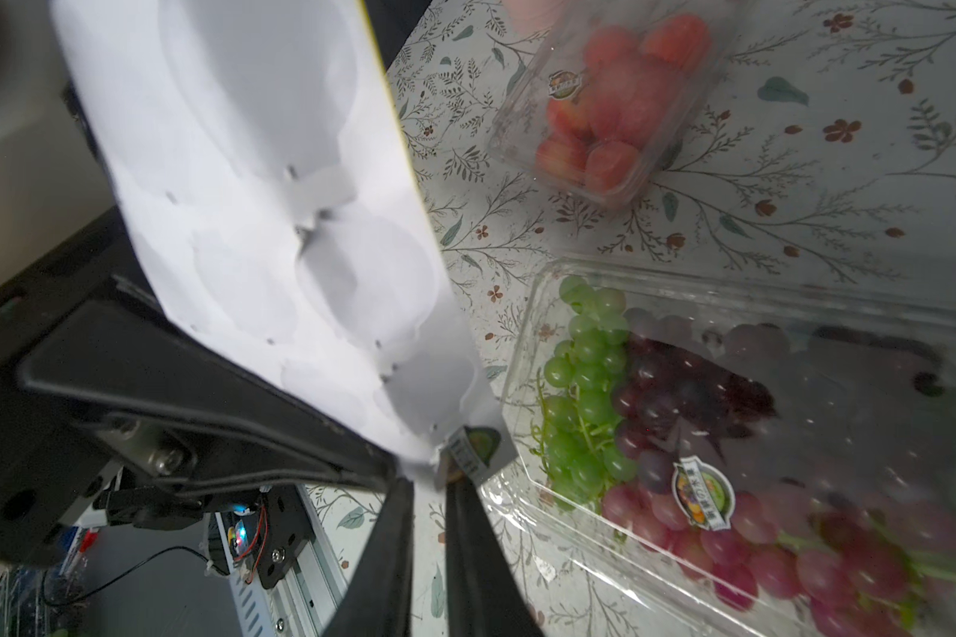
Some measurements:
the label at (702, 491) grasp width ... 2.1 cm
